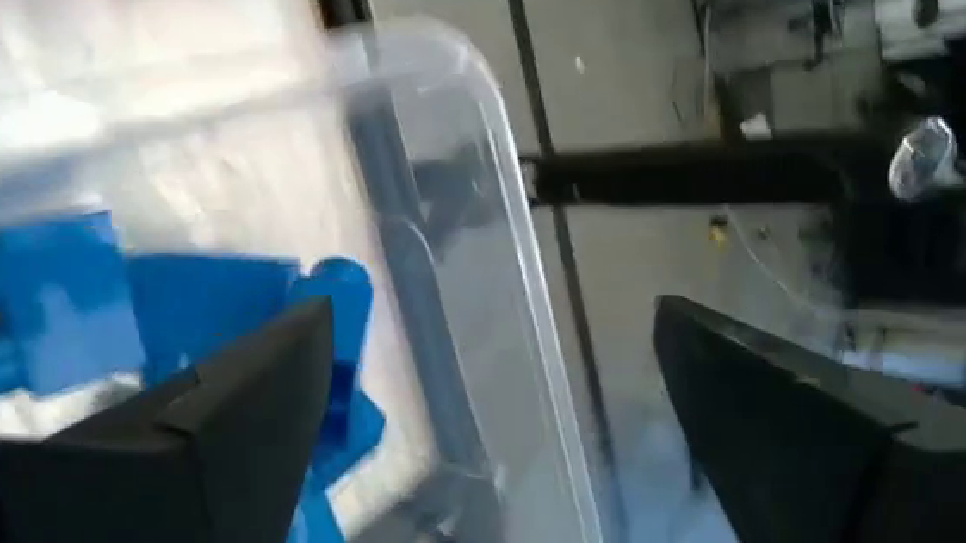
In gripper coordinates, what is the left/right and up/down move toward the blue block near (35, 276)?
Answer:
Left 5.9 inches / down 1.0 inches
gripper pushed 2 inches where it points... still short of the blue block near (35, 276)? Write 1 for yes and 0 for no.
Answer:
1
